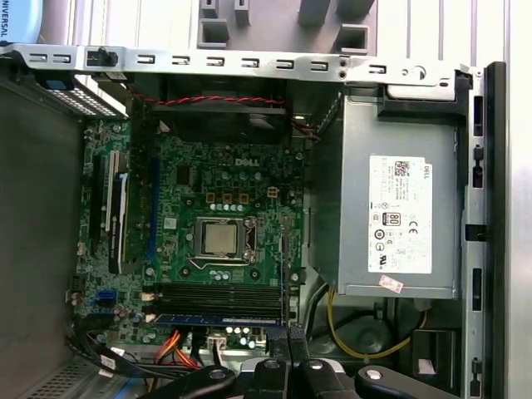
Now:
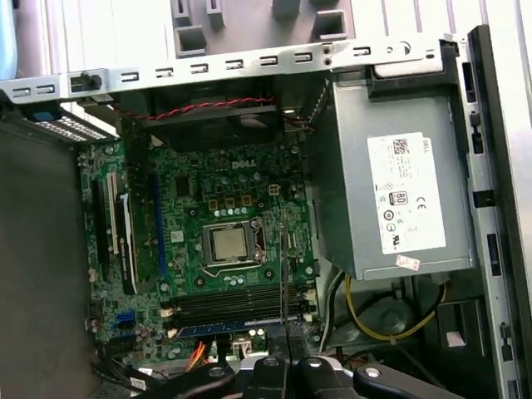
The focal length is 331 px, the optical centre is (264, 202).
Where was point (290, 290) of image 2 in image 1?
[273, 294]
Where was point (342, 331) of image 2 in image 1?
[318, 342]
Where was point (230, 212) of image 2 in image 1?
[226, 207]
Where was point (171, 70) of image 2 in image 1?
[188, 58]
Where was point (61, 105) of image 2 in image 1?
[76, 76]
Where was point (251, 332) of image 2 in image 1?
[228, 329]
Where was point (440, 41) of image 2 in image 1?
[456, 71]
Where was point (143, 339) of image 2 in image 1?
[121, 319]
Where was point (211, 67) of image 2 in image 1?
[227, 62]
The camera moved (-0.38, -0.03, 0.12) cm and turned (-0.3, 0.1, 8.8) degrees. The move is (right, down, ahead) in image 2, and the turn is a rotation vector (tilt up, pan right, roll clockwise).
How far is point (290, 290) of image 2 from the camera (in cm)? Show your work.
Match in image 1: (273, 294)
Lens distortion: small
With the camera's turn undone = (273, 294) rotated by (0.3, -0.1, -8.8) degrees = (286, 290)
Shift in x = 286 − 290 = -4 px, too small to triangulate
Depth ≈ 34.9 cm
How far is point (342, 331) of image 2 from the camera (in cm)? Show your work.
Match in image 1: (318, 342)
Lens distortion: small
With the camera's turn undone = (318, 342) rotated by (0.3, -0.1, -8.8) degrees = (338, 330)
Shift in x = 338 − 342 = -4 px, too small to triangulate
Depth ≈ 36.1 cm
